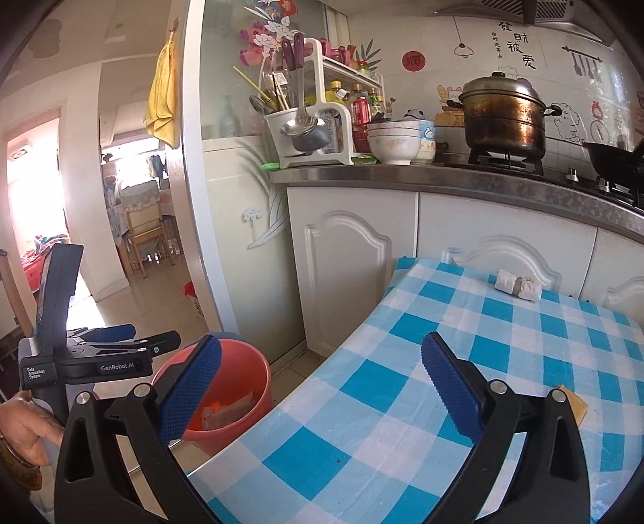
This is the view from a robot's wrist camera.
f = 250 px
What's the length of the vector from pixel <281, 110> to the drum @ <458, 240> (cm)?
Not in view
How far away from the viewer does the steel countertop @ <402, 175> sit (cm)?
~46.5 cm
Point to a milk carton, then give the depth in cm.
Not found
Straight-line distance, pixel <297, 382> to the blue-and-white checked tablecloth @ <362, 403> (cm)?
~78.9 cm
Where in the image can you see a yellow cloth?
<162, 100>
